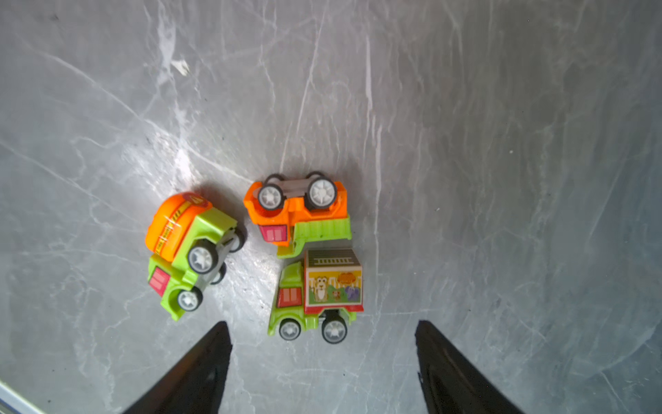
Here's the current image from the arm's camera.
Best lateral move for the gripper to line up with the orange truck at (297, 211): left.
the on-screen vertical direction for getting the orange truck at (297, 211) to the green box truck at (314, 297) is down
